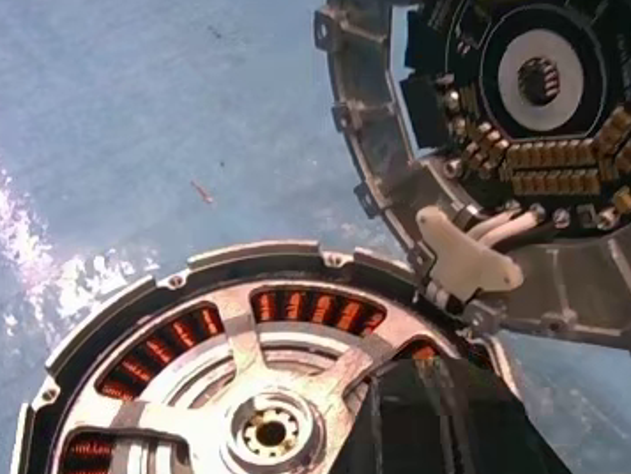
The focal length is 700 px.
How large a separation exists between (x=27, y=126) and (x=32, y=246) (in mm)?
60

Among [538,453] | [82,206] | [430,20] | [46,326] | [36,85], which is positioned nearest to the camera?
[538,453]

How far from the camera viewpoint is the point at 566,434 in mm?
158

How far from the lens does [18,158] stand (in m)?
0.239

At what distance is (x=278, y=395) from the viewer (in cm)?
13.3

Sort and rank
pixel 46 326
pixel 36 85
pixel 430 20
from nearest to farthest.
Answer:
pixel 430 20, pixel 46 326, pixel 36 85

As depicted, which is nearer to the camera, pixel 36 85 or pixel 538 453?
pixel 538 453

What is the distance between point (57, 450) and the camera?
128mm

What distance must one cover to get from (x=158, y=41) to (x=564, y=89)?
0.671 ft

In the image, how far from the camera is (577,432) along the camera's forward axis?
0.158m

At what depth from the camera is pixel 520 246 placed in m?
0.128

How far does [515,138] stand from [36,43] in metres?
0.227

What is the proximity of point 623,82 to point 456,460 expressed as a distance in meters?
0.068

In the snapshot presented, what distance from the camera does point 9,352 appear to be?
18.4 centimetres

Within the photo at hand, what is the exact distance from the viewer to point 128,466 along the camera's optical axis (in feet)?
0.417

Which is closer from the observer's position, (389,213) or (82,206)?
(389,213)

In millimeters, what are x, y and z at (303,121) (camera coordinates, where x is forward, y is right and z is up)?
(245, -4, 39)

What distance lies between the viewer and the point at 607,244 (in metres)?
0.115

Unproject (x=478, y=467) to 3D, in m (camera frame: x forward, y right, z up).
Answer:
(0.069, 0.017, -0.024)

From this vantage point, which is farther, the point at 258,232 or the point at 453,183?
the point at 258,232

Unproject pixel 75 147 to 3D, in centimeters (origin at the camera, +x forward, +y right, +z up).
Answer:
(24.1, -8.0, 3.0)

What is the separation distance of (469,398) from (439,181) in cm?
6.5

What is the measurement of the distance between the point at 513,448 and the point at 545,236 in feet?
0.198
